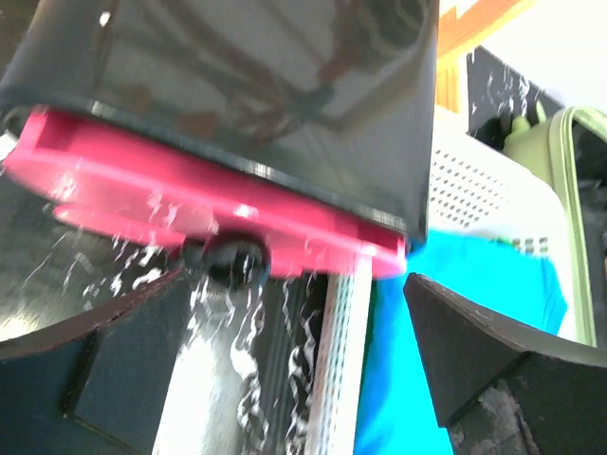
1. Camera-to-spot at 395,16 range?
7.9 inches
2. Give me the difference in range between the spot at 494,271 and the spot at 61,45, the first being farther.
8.6 inches
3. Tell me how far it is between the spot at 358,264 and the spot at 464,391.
3.9 inches
